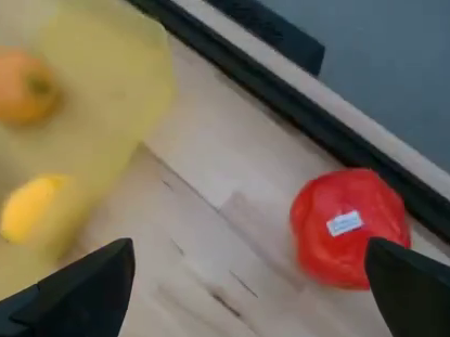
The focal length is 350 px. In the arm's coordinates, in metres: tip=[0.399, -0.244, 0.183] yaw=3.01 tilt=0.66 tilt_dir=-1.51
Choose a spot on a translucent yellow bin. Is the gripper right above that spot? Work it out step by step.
Translucent yellow bin: pixel (101, 46)
Going straight down, the gripper lands at: (264, 282)
Offset right in the picture ~ -0.151 m
Offset up in the picture ~ 0.224 m
Picture right, in the arm's axes = (cos(yaw), sin(yaw)) = (cos(3.01), sin(3.01)) = (-0.991, 0.131)
Picture up, in the arm's axes = (-sin(yaw), cos(yaw)) = (-0.131, -0.991)
Move = offset right * picture right + offset up * picture up = -0.151 * (-0.991, 0.131) + 0.224 * (-0.131, -0.991) = (0.120, -0.242) m
Goal = tip + move = (0.399, -0.244) + (0.120, -0.242) = (0.519, -0.486) m
Distance to move = sqrt(0.120**2 + (-0.242)**2) = 0.270 m
Lined up (within 0.02 m)? 0.270 >= 0.02, so no
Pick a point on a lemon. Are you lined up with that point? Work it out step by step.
Lemon: pixel (29, 202)
Going straight down, the gripper lands at: (264, 282)
Offset right in the picture ~ -0.173 m
Offset up in the picture ~ 0.057 m
Picture right, in the arm's axes = (cos(yaw), sin(yaw)) = (cos(3.01), sin(3.01)) = (-0.991, 0.131)
Picture up, in the arm's axes = (-sin(yaw), cos(yaw)) = (-0.131, -0.991)
Move = offset right * picture right + offset up * picture up = -0.173 * (-0.991, 0.131) + 0.057 * (-0.131, -0.991) = (0.164, -0.079) m
Goal = tip + move = (0.399, -0.244) + (0.164, -0.079) = (0.563, -0.323) m
Distance to move = sqrt(0.164**2 + (-0.079)**2) = 0.182 m
Lined up (within 0.02 m)? 0.182 >= 0.02, so no
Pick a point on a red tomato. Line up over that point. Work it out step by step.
Red tomato: pixel (347, 204)
Going straight down, the gripper lands at: (264, 282)
Offset right in the picture ~ 0.055 m
Offset up in the picture ~ 0.045 m
Picture right, in the arm's axes = (cos(yaw), sin(yaw)) = (cos(3.01), sin(3.01)) = (-0.991, 0.131)
Picture up, in the arm's axes = (-sin(yaw), cos(yaw)) = (-0.131, -0.991)
Move = offset right * picture right + offset up * picture up = 0.055 * (-0.991, 0.131) + 0.045 * (-0.131, -0.991) = (-0.060, -0.037) m
Goal = tip + move = (0.399, -0.244) + (-0.060, -0.037) = (0.339, -0.281) m
Distance to move = sqrt((-0.060)**2 + (-0.037)**2) = 0.070 m
Already lined up (within 0.02 m)? 0.070 >= 0.02, so no
